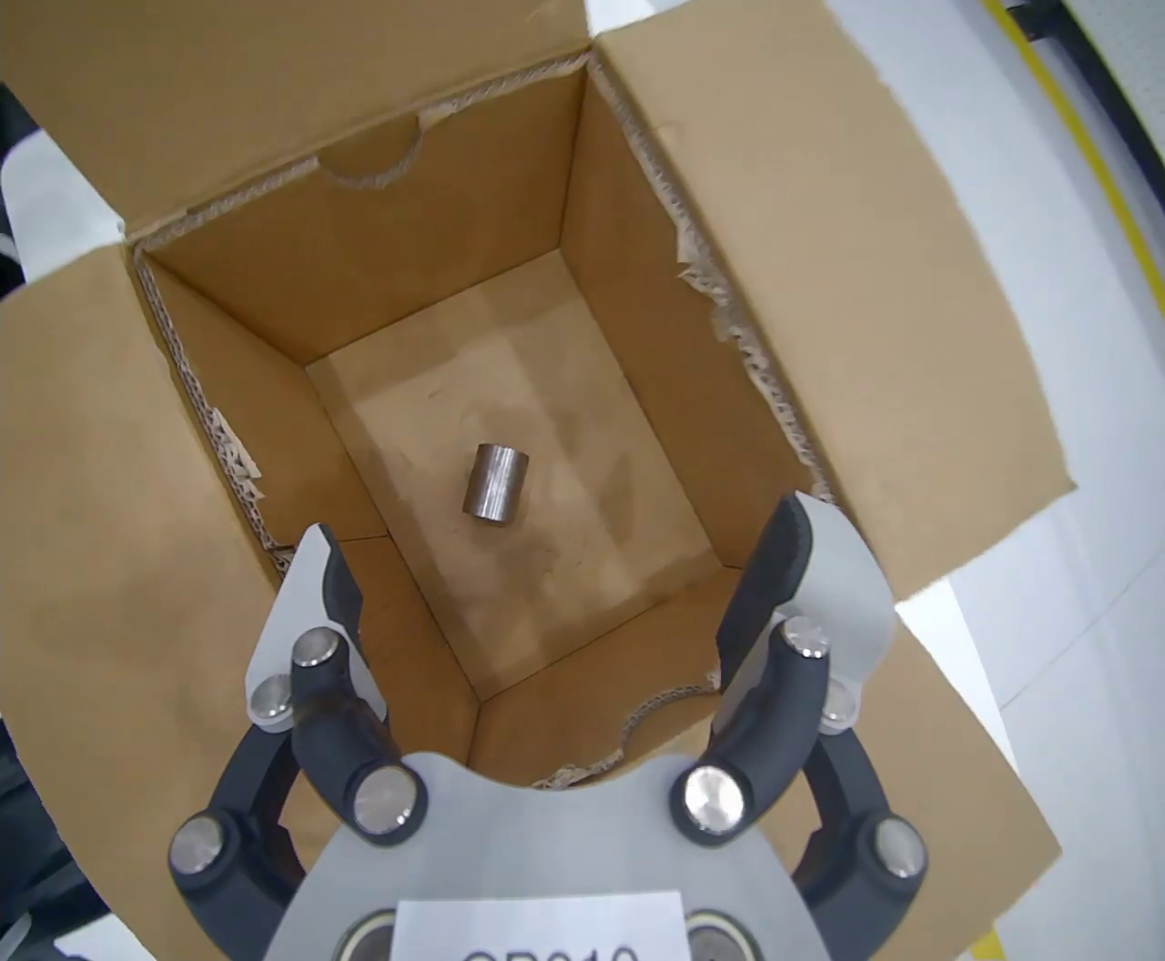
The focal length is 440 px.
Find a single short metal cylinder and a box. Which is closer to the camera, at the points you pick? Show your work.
Single short metal cylinder: at (496, 481), depth ≈ 29.6 cm
Box: at (820, 300), depth ≈ 19.6 cm
Depths: 19.6 < 29.6
Closer to the camera: box
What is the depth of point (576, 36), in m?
0.196
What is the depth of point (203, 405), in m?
0.174
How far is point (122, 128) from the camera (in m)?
0.148
